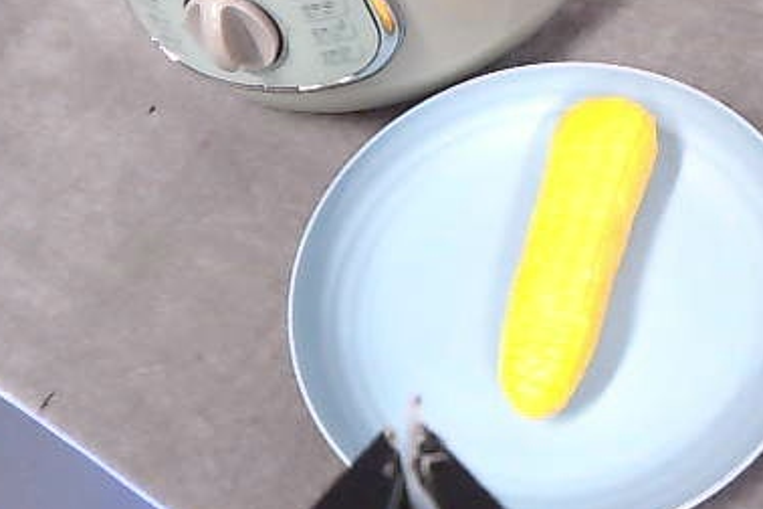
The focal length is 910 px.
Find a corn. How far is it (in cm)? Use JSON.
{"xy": [600, 158], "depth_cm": 34.0}
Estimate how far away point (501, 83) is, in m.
0.389
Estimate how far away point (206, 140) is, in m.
0.448
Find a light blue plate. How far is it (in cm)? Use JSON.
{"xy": [412, 243], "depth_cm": 38.4}
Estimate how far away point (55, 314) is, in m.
0.421
